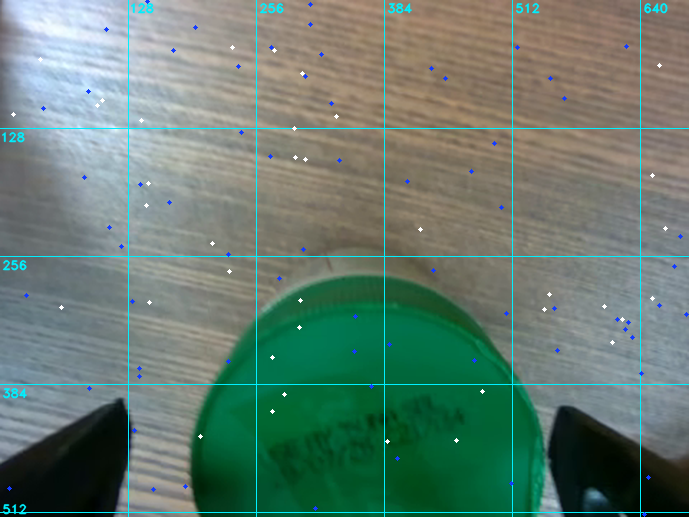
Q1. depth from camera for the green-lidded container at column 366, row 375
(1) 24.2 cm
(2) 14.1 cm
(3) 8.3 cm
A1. 3

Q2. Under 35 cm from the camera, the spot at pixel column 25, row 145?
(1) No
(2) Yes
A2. 2

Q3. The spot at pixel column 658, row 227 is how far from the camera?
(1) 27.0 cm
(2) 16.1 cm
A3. 2

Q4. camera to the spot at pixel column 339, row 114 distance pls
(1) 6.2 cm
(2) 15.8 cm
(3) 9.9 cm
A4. 2

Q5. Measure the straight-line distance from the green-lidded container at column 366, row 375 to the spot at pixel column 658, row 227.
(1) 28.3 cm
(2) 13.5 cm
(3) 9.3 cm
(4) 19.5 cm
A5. 2

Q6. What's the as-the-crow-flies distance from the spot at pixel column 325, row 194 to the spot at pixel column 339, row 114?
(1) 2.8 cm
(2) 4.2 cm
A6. 1

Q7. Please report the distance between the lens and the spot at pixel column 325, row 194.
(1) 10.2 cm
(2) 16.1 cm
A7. 2

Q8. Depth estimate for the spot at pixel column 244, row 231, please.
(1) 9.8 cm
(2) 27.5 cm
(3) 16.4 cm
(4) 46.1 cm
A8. 3

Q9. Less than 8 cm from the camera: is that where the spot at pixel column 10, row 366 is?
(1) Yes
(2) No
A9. 2

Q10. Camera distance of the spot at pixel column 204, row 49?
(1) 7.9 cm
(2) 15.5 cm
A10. 2

